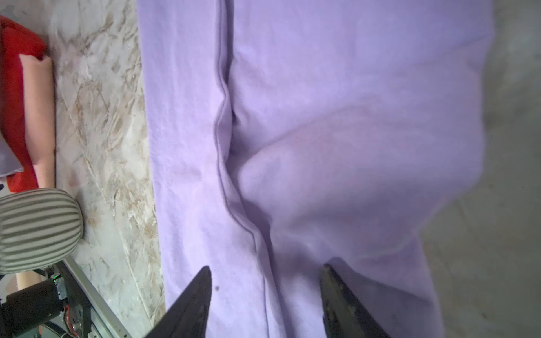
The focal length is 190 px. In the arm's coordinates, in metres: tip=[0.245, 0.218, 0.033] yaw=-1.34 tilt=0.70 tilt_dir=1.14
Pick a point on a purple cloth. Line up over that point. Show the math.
Purple cloth: pixel (314, 103)
Spot straight below the gripper: (277, 262)
Offset right in the picture ≈ 0.020 m
Offset up in the picture ≈ 0.078 m
Picture right, in the arm's axes = (cos(yaw), sin(yaw)) = (cos(-1.34), sin(-1.34)) = (0.229, -0.973)
Picture up, in the arm's axes = (-sin(yaw), cos(yaw)) = (0.973, 0.229)
Move = offset right × picture right + offset up × picture up = 0.020 × (0.229, -0.973) + 0.078 × (0.973, 0.229) = (0.080, -0.002) m
Goal = tip + move = (0.245, 0.218) + (0.080, -0.002) = (0.325, 0.216) m
Distance to move = √(0.080² + (-0.002)²) = 0.080 m
Lined up before the move (within 0.02 m)? 0.080 ≥ 0.02, so no
